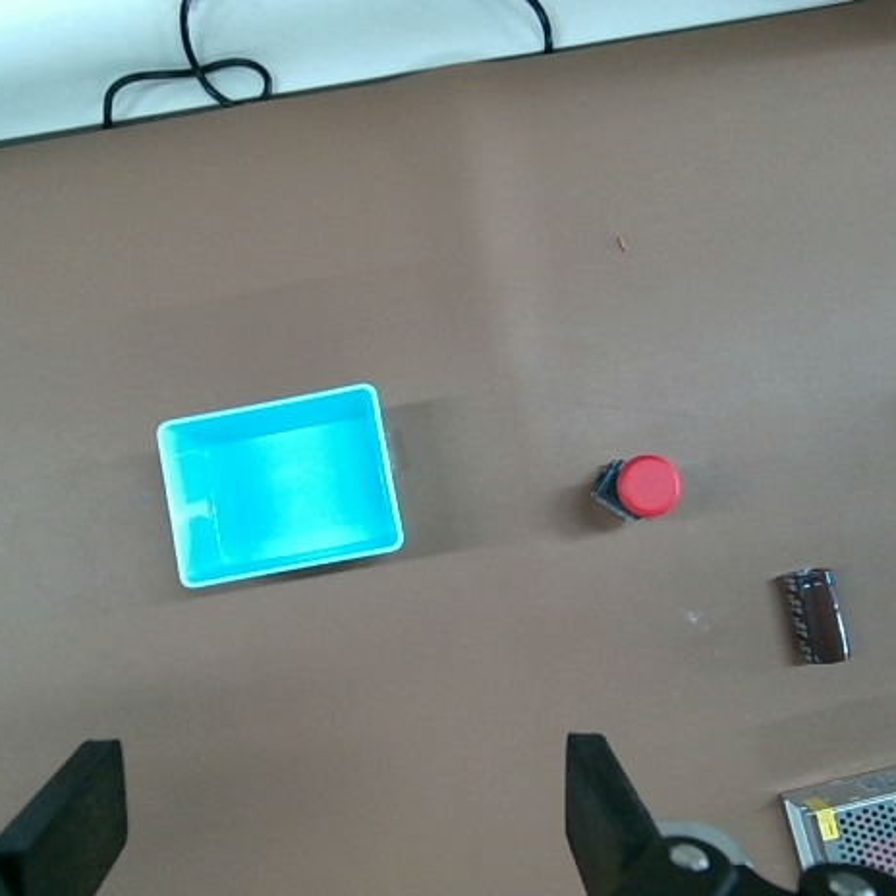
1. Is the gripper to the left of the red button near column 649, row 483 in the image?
Yes.
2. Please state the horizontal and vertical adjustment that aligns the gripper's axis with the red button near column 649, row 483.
Go 16.7 centimetres right and 2.9 centimetres up.
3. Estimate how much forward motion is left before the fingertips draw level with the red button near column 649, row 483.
30.2 centimetres along the approach axis.
